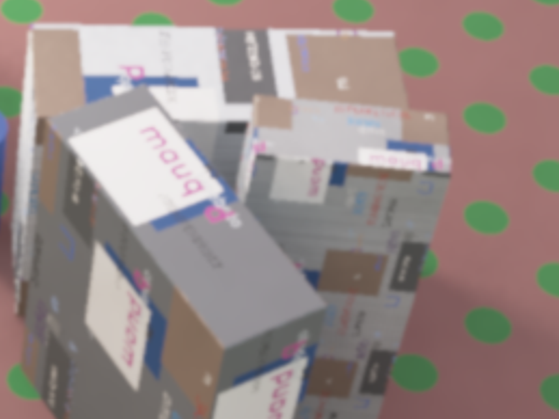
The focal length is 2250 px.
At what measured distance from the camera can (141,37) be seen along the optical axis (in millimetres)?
1160

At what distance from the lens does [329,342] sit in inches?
45.50

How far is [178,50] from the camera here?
1.157 metres

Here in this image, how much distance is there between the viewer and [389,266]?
1.113 m

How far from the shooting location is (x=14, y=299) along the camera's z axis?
4.042 feet

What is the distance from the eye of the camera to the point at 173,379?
1037mm

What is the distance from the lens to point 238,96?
114.1cm

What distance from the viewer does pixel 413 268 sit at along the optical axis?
1.114 metres

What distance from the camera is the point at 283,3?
4.684ft
